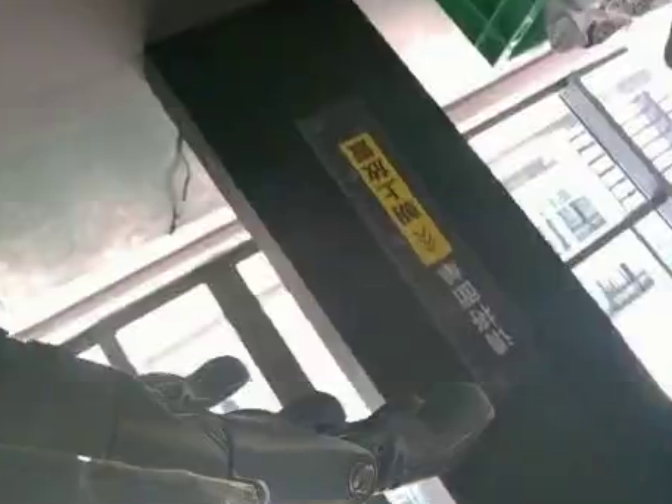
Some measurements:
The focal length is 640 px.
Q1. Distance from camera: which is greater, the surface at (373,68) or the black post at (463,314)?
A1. the surface at (373,68)

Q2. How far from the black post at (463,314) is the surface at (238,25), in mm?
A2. about 235 millimetres

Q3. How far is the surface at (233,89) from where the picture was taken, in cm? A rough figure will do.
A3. about 40 centimetres

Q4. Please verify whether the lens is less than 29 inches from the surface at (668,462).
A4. yes

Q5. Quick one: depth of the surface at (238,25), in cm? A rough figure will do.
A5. about 42 centimetres

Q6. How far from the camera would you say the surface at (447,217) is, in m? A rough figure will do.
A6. about 0.38 metres

